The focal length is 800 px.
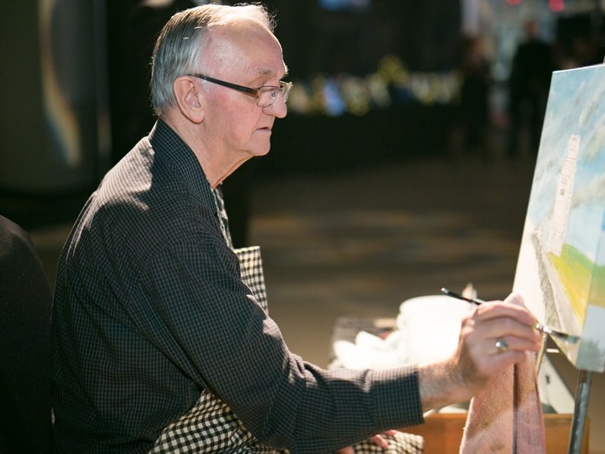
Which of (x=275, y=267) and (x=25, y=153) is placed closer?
(x=275, y=267)

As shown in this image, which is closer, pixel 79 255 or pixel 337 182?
pixel 79 255

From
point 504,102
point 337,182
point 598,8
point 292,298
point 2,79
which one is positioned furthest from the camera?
point 504,102

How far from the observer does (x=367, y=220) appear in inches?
251

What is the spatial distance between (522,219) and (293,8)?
4.98 m

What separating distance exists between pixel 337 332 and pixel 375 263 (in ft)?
9.02

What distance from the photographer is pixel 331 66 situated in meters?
10.4

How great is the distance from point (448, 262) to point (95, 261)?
12.6 ft

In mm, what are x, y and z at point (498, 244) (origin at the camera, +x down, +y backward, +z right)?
(115, -5400, 1323)

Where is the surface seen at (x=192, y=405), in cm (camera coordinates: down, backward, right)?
(29, -132, -18)

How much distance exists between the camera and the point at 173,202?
1.25m

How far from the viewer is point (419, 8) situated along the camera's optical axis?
12.1 metres

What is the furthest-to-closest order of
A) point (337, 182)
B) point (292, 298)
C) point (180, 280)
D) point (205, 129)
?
1. point (337, 182)
2. point (292, 298)
3. point (205, 129)
4. point (180, 280)

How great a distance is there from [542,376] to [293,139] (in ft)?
23.9

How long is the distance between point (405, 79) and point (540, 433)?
32.2 ft

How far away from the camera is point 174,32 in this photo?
1.39 meters

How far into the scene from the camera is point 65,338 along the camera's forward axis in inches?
54.3

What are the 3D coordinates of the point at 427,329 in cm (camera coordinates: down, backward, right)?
(23, -181, 28)

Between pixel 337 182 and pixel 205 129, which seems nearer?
pixel 205 129

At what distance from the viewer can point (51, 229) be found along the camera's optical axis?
18.7ft

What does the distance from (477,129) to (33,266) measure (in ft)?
33.0

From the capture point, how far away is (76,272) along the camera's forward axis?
4.38ft

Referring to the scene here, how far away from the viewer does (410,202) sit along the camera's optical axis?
722 centimetres
